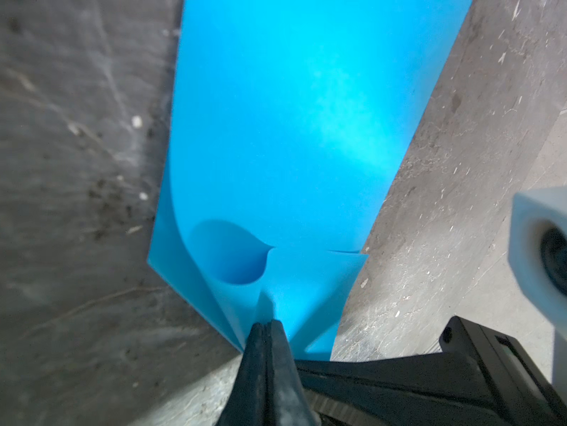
How far is the paper at column 277, row 129 from the end of the gripper fingers, in centimeters? Format: JSON
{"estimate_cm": 7.5}

